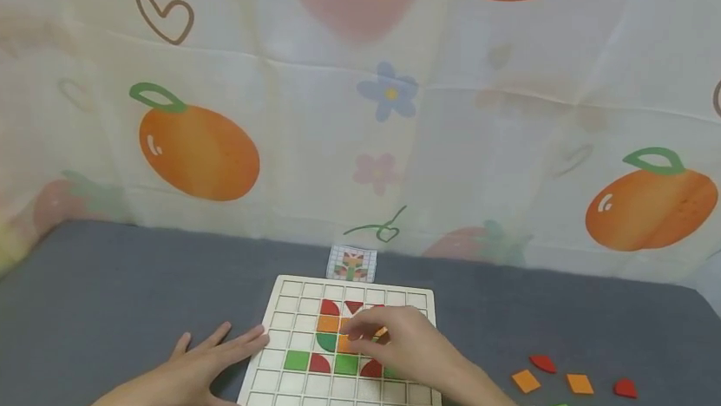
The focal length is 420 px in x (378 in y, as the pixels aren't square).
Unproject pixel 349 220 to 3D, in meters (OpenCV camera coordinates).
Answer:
(-0.016, 0.029, 0.615)

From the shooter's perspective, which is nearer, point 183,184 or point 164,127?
point 164,127

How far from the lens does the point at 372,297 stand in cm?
57.7

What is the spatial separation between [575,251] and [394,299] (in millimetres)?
291

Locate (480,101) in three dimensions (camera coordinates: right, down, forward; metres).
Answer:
(0.135, -0.127, 0.480)

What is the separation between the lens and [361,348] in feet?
1.431

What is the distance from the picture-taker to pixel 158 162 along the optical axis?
0.580m

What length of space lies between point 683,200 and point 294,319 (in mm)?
540

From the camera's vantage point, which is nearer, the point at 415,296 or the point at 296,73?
the point at 296,73

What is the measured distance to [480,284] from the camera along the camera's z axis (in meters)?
0.628

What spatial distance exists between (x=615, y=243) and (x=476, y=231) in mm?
203

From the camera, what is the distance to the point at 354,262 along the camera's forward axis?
63.1 cm

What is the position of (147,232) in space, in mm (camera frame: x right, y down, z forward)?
(-330, 51, 659)

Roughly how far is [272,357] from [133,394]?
163 millimetres

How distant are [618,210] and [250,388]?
0.538 m

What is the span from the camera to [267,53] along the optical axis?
456 mm

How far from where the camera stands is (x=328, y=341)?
509mm

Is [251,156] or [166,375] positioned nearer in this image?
[166,375]

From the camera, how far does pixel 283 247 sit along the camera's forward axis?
651 millimetres

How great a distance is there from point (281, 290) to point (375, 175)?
0.708 ft

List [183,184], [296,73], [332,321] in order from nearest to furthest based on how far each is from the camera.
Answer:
[296,73]
[332,321]
[183,184]

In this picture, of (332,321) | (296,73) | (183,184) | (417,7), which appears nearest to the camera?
(417,7)

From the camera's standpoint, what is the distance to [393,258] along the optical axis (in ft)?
2.137
